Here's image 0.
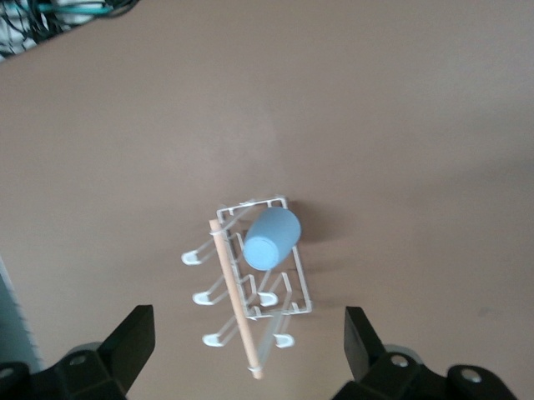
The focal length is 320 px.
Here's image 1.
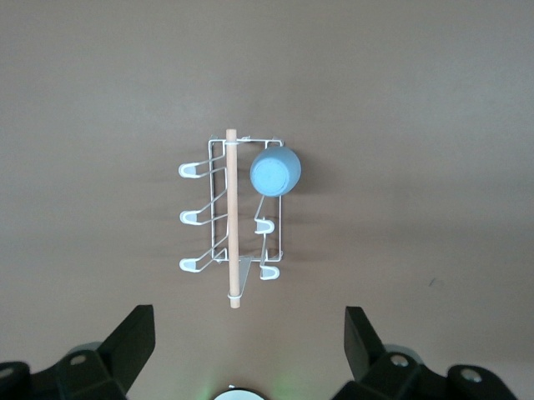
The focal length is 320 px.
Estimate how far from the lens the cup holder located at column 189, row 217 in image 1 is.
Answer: 462 millimeters
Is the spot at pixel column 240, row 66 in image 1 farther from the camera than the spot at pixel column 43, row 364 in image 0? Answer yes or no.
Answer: no
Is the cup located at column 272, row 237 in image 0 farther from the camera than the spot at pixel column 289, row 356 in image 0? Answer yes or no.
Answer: no
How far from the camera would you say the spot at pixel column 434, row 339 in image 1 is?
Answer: 644 millimeters
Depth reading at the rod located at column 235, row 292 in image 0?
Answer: 459 millimeters
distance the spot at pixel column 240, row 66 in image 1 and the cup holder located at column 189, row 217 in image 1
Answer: 284 millimeters
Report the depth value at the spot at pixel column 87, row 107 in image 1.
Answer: 586 millimeters
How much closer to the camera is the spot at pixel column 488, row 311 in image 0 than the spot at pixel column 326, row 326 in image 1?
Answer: 101 millimeters
